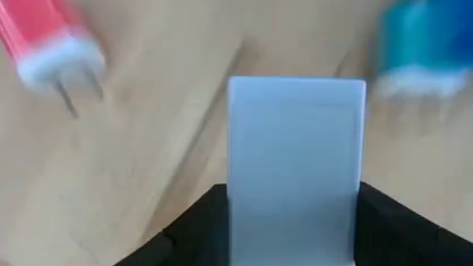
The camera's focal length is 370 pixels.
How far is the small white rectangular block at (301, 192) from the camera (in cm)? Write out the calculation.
Physical size ~ 3.3 cm
Edge pixels: (229, 191), (357, 193)
Size in pixels = sqrt((357 - 229)**2 + (193 - 191)**2) = 128 px
Depth = focal length * physical size / size in pixels = 370 * 3.3 / 128 = 9.5 cm
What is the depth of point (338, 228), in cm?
9.6
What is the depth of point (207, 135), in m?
0.169
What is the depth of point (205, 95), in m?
0.170
